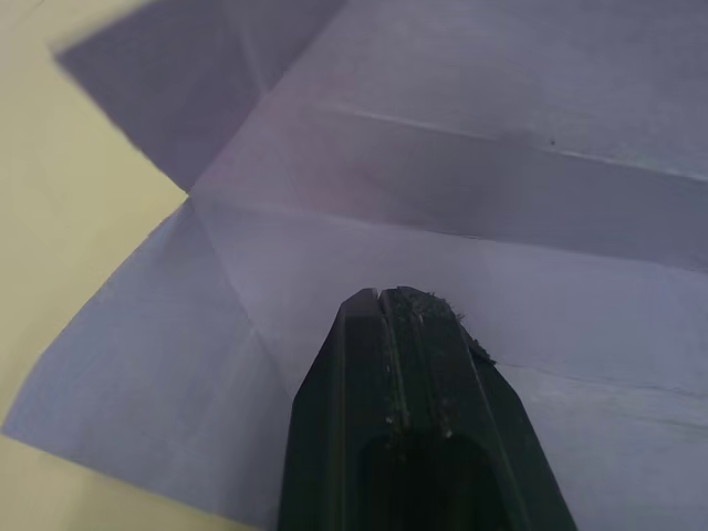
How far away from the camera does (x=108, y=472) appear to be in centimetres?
7.0

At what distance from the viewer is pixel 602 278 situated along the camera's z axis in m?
0.111

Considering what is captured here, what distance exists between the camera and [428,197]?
0.369 feet

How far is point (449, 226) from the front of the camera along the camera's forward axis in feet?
0.370

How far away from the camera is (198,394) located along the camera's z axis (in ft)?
0.268

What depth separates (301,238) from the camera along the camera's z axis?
0.109m

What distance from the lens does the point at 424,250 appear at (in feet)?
0.363

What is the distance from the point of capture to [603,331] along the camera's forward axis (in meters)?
0.103

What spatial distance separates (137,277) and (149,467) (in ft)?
0.131

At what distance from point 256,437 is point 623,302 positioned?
92 millimetres

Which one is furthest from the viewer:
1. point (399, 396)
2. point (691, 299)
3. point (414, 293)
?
point (691, 299)

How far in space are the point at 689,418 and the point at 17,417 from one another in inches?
5.16

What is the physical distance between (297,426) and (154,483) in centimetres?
3.1

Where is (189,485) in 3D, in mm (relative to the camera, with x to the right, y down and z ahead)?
(-28, 37, 72)

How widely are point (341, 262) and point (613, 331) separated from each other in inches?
2.65

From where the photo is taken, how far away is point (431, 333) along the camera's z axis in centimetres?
6.6

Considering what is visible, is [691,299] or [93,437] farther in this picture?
[691,299]

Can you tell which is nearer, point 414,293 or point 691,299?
point 414,293

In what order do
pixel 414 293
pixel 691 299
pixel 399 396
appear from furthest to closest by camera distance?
pixel 691 299, pixel 414 293, pixel 399 396

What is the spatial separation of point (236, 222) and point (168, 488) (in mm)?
60

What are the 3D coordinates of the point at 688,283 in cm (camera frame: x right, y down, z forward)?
(8.4, 0.5, 10.8)

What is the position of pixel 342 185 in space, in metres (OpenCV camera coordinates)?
(-0.003, -0.021, 0.114)
